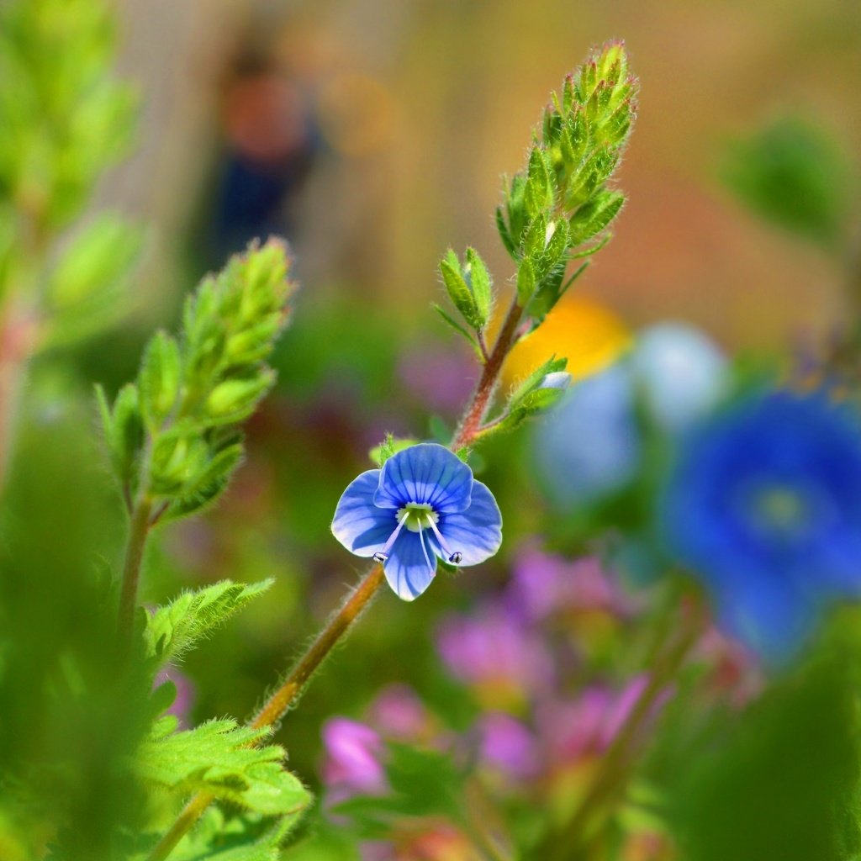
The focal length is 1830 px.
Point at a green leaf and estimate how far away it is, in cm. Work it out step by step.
Pixel: (221, 765)
Edge pixels: (140, 747), (308, 791)
Apparent span = sqrt((308 - 140)^2 + (791 - 747)^2) = 174 px
Actual span: about 1.0 cm
Depth = focal length * actual span / apparent span = 1830 * 1.0 / 174 = 10.5 cm
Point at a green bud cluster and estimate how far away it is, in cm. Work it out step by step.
Pixel: (568, 179)
Edge pixels: (527, 314), (617, 42)
Apparent span = sqrt((617 - 527)^2 + (314 - 42)^2) = 287 px
Actual span: about 1.8 cm
Depth = focal length * actual span / apparent span = 1830 * 1.8 / 287 = 11.5 cm
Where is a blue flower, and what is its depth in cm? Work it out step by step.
Pixel: (418, 516)
Edge pixels: (331, 524), (499, 511)
Apparent span = sqrt((499 - 331)^2 + (524 - 511)^2) = 169 px
Actual span: about 1.1 cm
Depth = focal length * actual span / apparent span = 1830 * 1.1 / 169 = 11.9 cm
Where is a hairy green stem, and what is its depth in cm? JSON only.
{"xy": [489, 380], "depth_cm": 11.4}
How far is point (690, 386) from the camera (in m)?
0.18
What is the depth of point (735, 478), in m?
0.17
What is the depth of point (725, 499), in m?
0.17
